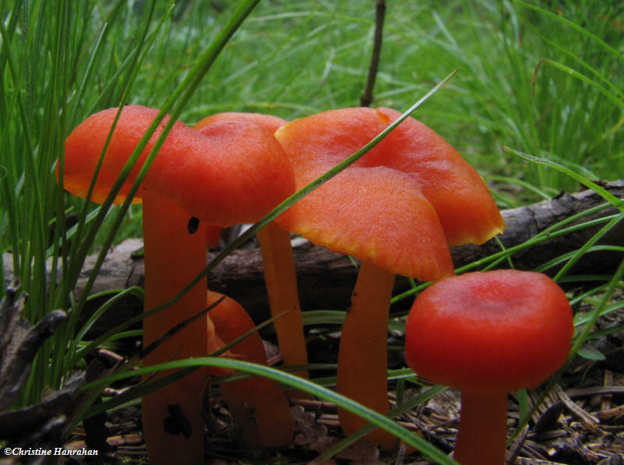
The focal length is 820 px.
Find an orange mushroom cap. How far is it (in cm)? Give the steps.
Pixel: (185, 165)
Edges: (66, 146), (292, 182)
Span in the image = √((292 − 66)² + (182 − 146)²) = 229 px
Physical span ≈ 3.1 cm
Depth = focal length × physical span ÷ span in the image = 820 × 3.1 ÷ 229 = 11.1 cm
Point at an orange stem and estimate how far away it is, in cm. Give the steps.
Pixel: (366, 352)
Edges: (367, 438), (369, 263)
Span in the image = √((369 − 367)² + (438 − 263)²) = 175 px
Physical span ≈ 2.8 cm
Depth = focal length × physical span ÷ span in the image = 820 × 2.8 ÷ 175 = 13.1 cm
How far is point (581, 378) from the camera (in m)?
0.152
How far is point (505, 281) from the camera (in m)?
0.111
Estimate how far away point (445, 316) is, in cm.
10.6
